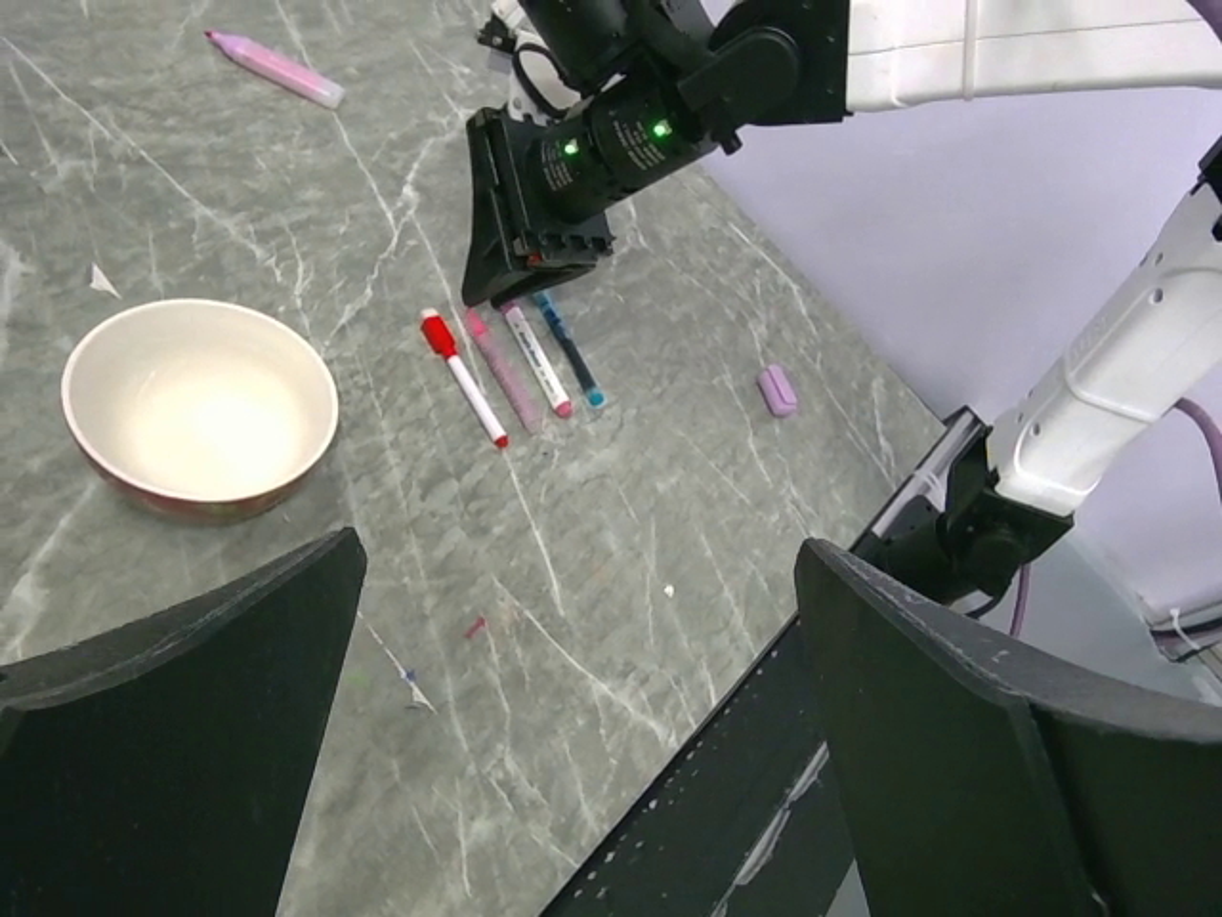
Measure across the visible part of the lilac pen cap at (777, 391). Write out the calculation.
Actual size ≈ 4.6 cm
Opposite edges: (767, 368), (787, 415)
Size in pixels = sqrt((787 - 767)^2 + (415 - 368)^2) = 51 px
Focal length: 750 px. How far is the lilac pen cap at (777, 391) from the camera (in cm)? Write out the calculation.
Depth = focal length * actual size / size in pixels = 750 * 4.6 / 51 = 67.6 cm
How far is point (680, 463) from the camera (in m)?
0.562
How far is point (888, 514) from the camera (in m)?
0.643
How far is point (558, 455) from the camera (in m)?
0.511
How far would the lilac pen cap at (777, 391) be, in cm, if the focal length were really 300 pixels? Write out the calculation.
Depth = focal length * actual size / size in pixels = 300 * 4.6 / 51 = 27.1 cm
